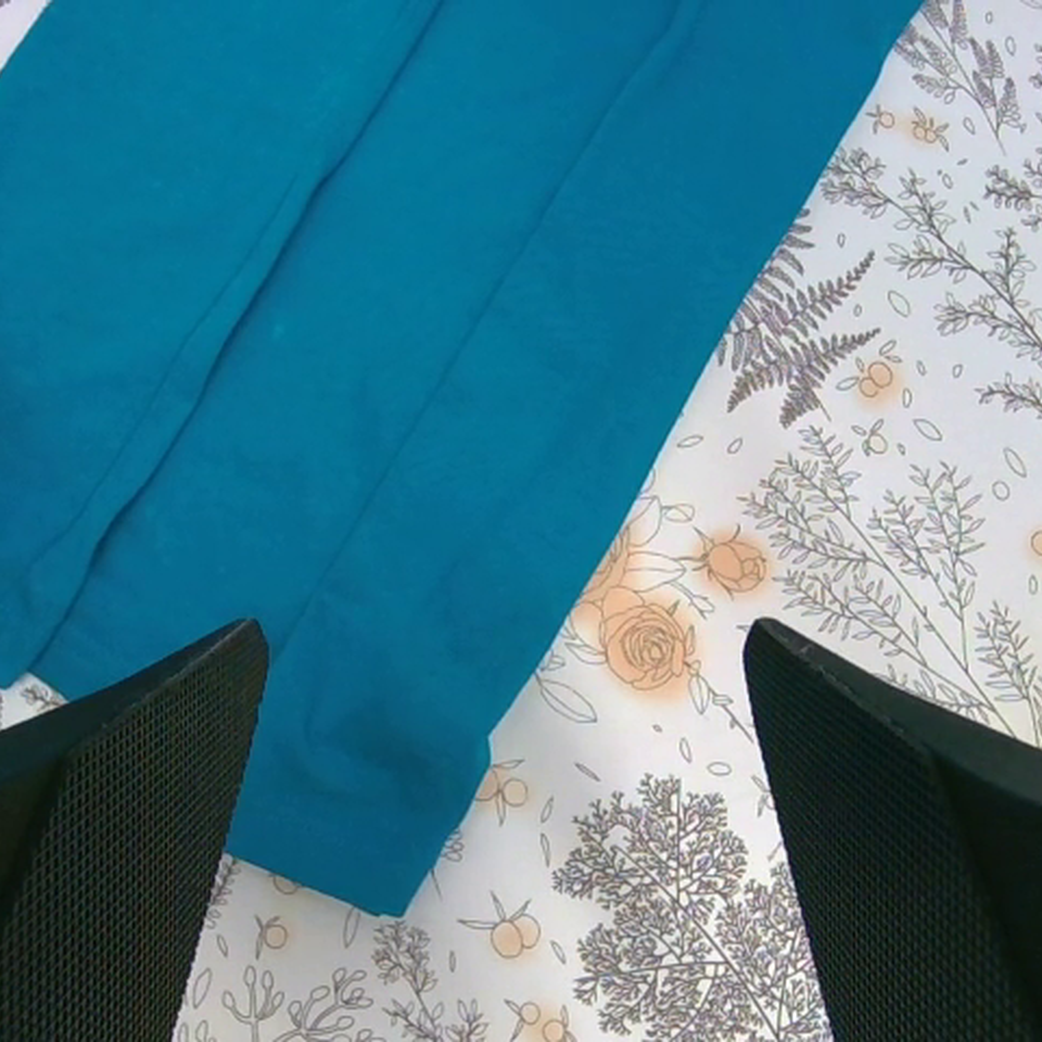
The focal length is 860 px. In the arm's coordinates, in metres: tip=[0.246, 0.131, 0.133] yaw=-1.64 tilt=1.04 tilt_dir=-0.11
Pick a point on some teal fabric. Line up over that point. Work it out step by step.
Teal fabric: pixel (339, 370)
Going straight down, the gripper lands at: (483, 655)
Offset right in the picture ≈ -0.047 m
Offset up in the picture ≈ 0.091 m
Picture right, in the arm's axes = (cos(yaw), sin(yaw)) = (cos(-1.64), sin(-1.64)) = (-0.069, -0.998)
Picture up, in the arm's axes = (-sin(yaw), cos(yaw)) = (0.998, -0.069)
Move = offset right * picture right + offset up * picture up = -0.047 * (-0.069, -0.998) + 0.091 * (0.998, -0.069) = (0.094, 0.041) m
Target = tip + move = (0.246, 0.131) + (0.094, 0.041) = (0.340, 0.172) m
Distance to move = sqrt(0.094^2 + 0.041^2) = 0.103 m
Already lined up (within 0.02 m)? 0.103 >= 0.02, so no
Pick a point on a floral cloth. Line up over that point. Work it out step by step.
Floral cloth: pixel (932, 454)
Going straight down, the gripper lands at: (483, 655)
Offset right in the picture ≈ 0.151 m
Offset up in the picture ≈ 0.068 m
Picture right, in the arm's axes = (cos(yaw), sin(yaw)) = (cos(-1.64), sin(-1.64)) = (-0.069, -0.998)
Picture up, in the arm's axes = (-sin(yaw), cos(yaw)) = (0.998, -0.069)
Move = offset right * picture right + offset up * picture up = 0.151 * (-0.069, -0.998) + 0.068 * (0.998, -0.069) = (0.057, -0.155) m
Target = tip + move = (0.246, 0.131) + (0.057, -0.155) = (0.303, -0.024) m
Distance to move = sqrt(0.057^2 + (-0.155)^2) = 0.165 m
Already lined up (within 0.02 m)? 0.165 >= 0.02, so no
